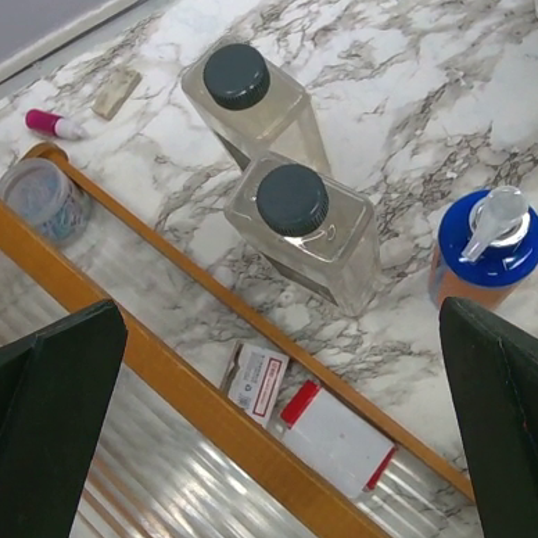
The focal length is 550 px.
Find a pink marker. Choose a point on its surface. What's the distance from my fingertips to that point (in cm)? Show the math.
Where the fingertips would meet: pixel (280, 310), depth ≈ 14.9 cm
Pink marker: pixel (47, 124), depth ≈ 50.9 cm
Forward = object depth − fingertip depth = 50.9 − 14.9 = 36.0 cm
Right of the fingertips ≈ -23.7 cm
Down from the fingertips ≈ -13.1 cm
Straight-line distance = √(forward² + right² + down²) = √(36.0² + (-23.7)² + (-13.1)²) = 45.0 cm
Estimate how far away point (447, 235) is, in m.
0.297
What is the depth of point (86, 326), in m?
0.124
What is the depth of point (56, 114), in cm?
51.2
